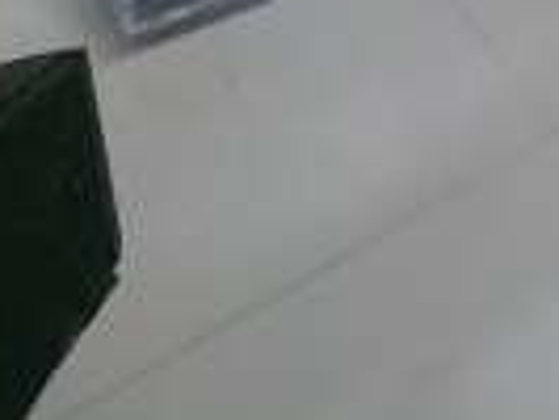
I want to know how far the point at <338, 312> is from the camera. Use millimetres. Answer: 190 mm
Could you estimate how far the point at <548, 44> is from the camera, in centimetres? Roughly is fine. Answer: 22 cm
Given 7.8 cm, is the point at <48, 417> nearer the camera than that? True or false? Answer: False
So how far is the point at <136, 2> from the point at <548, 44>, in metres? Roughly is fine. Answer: 0.10 m
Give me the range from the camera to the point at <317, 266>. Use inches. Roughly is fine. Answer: 8 in
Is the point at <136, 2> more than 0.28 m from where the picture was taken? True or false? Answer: False
